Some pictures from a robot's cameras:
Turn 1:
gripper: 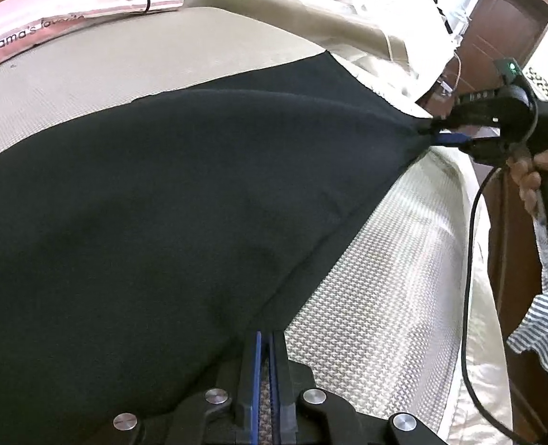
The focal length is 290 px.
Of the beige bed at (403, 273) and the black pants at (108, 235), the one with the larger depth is the beige bed.
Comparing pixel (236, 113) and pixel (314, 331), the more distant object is pixel (236, 113).
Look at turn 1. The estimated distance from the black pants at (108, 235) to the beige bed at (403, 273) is 0.18 m.
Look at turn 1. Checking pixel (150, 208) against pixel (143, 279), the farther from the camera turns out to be pixel (150, 208).
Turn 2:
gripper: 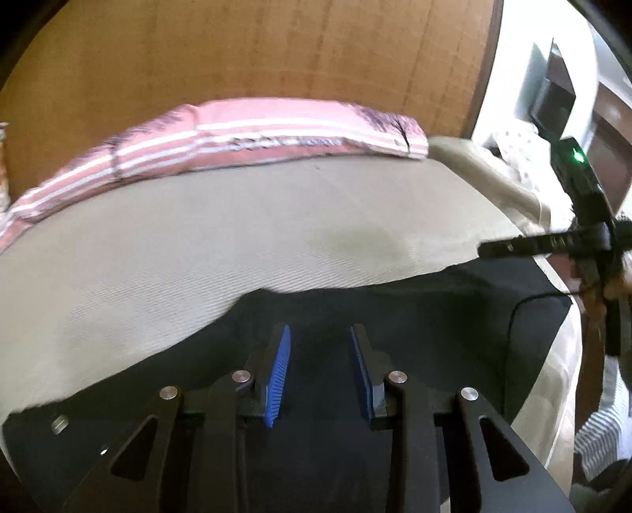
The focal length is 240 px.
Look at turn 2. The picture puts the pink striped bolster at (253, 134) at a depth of 0.33 m.
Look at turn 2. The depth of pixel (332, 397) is 0.16 m.
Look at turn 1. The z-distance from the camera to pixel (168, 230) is 0.14 m.
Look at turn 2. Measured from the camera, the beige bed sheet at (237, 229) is 0.27 m away.
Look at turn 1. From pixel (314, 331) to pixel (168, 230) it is 0.09 m.
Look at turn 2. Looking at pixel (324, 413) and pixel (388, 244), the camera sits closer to pixel (324, 413).
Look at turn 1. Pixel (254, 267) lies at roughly 0.15 m from the camera.
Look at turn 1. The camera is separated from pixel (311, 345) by 0.13 m.
